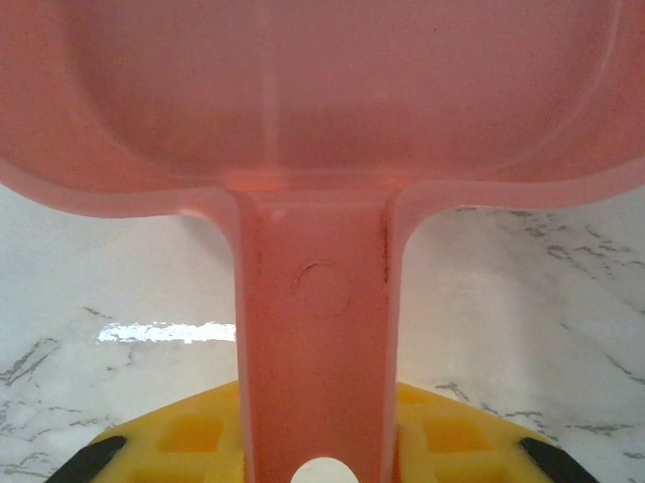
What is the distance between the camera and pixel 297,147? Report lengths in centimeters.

Roughly 9.5 cm

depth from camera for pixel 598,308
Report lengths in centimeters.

Roughly 9.5 cm

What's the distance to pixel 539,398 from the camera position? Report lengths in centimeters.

Roughly 10.1 cm

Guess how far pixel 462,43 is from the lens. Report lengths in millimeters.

Roughly 87 mm

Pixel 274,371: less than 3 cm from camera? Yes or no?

No

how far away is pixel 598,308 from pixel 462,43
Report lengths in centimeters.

Roughly 7.0 cm

